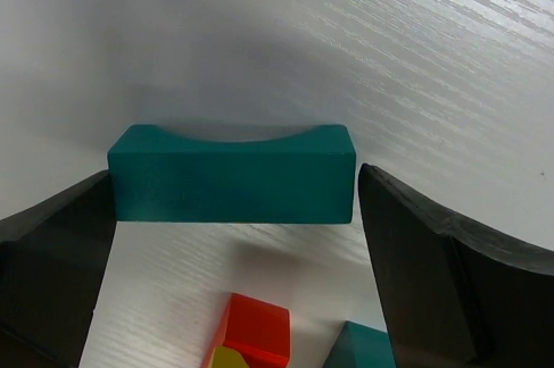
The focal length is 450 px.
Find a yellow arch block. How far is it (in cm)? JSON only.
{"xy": [233, 366], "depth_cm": 15.2}
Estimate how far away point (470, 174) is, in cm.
15.9
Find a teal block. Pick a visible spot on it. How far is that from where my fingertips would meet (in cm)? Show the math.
Where the fingertips would meet: pixel (239, 177), depth ≈ 14.9 cm
Teal block: pixel (294, 178), depth ≈ 13.4 cm
Forward = object depth - fingertip depth = 13.4 - 14.9 = -1.5 cm
Right of the fingertips ≈ 1.7 cm
Down from the fingertips ≈ -0.1 cm
Straight-line distance = √(forward² + right² + down²) = √((-1.5)² + 1.7² + (-0.1)²) = 2.3 cm
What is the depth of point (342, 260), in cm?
17.3
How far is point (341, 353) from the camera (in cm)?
17.7
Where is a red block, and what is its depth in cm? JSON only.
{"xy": [254, 328], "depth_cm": 16.6}
